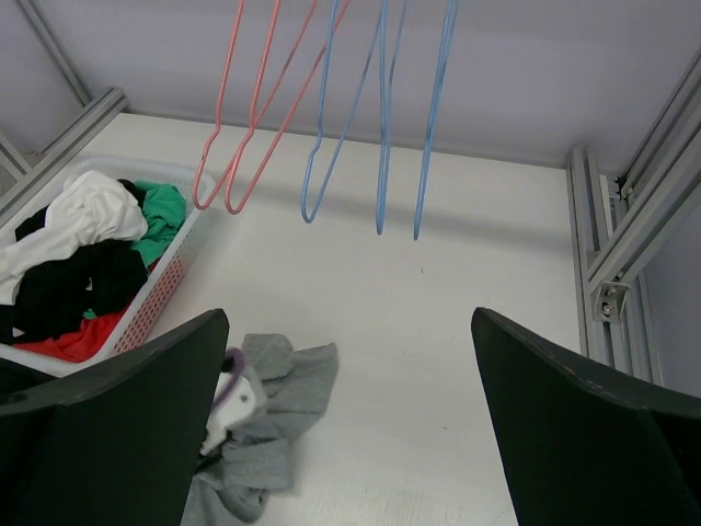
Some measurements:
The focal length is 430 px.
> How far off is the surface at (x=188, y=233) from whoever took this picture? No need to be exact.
25 in.
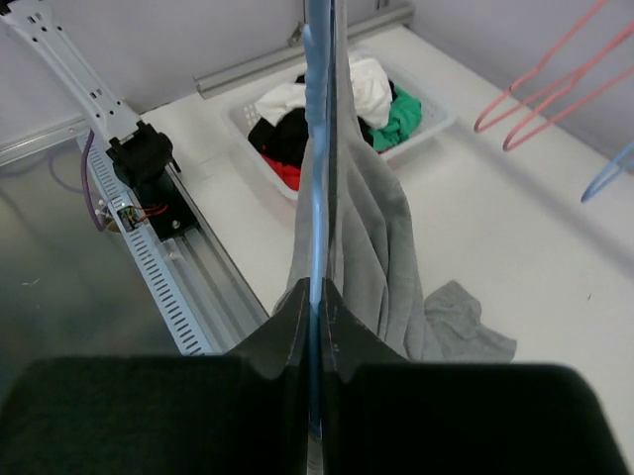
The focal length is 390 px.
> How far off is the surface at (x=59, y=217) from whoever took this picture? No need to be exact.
26 in.
